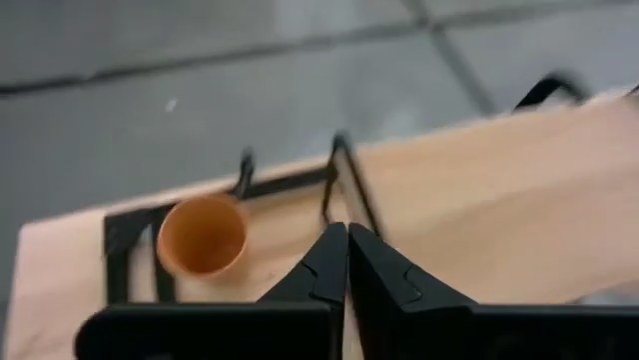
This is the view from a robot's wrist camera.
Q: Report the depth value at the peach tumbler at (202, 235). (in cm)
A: 38
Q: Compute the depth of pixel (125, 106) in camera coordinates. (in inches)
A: 62
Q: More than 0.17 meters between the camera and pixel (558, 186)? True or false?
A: true
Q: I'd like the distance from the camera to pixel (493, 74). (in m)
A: 1.79
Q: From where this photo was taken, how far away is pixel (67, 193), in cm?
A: 133
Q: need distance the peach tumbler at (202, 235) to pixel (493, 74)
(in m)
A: 1.90
